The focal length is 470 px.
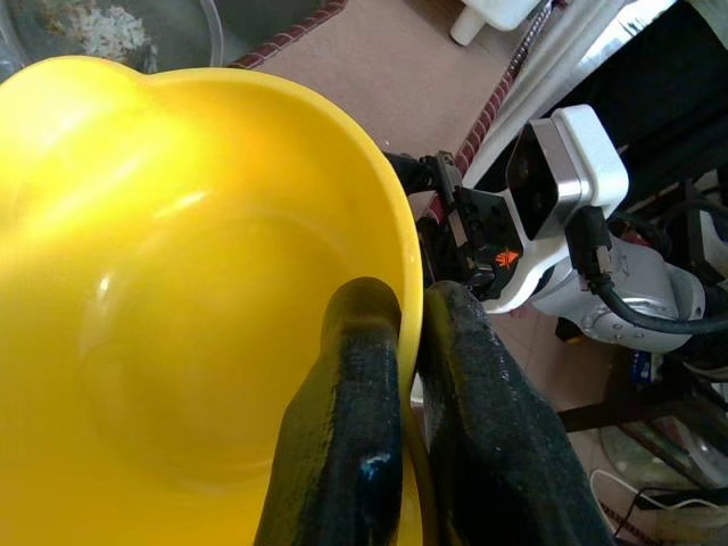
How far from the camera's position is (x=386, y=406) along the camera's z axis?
6.1 centimetres

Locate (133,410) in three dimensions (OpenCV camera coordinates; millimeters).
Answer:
(-68, 40, 131)

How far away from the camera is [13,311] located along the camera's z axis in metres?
0.125

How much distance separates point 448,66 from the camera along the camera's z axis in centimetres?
41.7

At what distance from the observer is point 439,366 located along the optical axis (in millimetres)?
71

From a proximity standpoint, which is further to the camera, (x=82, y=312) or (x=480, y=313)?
(x=82, y=312)

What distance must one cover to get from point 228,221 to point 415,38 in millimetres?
346

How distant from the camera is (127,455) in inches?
4.98

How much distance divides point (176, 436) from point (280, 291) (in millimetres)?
51

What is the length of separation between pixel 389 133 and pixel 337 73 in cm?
6.1

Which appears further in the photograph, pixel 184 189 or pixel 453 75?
pixel 453 75

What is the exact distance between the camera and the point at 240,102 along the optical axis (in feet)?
0.353

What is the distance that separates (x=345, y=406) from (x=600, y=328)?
0.258m

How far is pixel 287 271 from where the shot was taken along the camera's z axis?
136mm

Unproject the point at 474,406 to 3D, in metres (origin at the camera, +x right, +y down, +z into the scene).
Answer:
(0.014, 0.018, 0.060)

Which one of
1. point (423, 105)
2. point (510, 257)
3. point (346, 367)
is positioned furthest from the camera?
point (423, 105)

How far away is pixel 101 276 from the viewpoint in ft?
0.447

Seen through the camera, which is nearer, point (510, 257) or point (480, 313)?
point (480, 313)

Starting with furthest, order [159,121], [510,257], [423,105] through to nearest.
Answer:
[423,105], [510,257], [159,121]

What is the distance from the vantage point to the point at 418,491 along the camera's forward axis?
70 millimetres

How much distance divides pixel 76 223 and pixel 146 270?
0.075 feet

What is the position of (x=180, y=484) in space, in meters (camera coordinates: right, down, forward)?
(-0.052, 0.059, 0.125)

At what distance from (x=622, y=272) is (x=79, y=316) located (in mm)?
273
